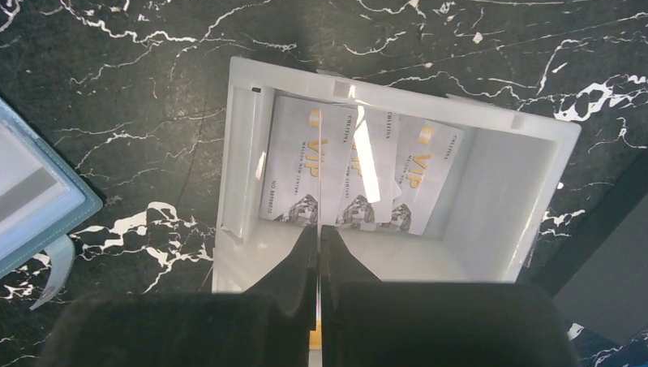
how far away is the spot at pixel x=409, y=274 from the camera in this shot 23.9cm.
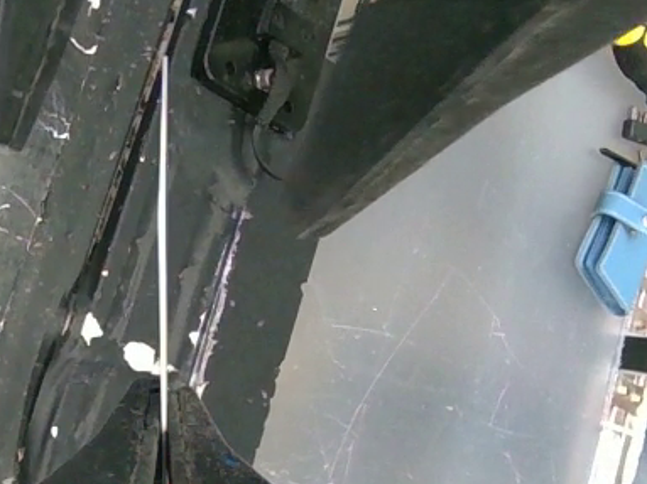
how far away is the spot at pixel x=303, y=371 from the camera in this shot 39.7cm.
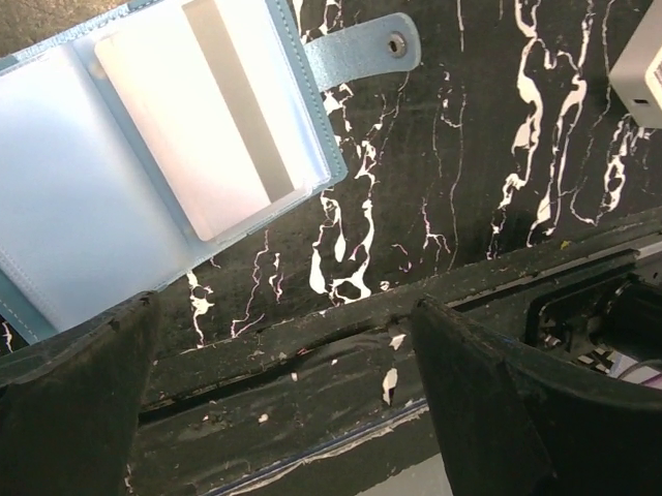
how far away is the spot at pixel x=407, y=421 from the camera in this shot 31.8cm.
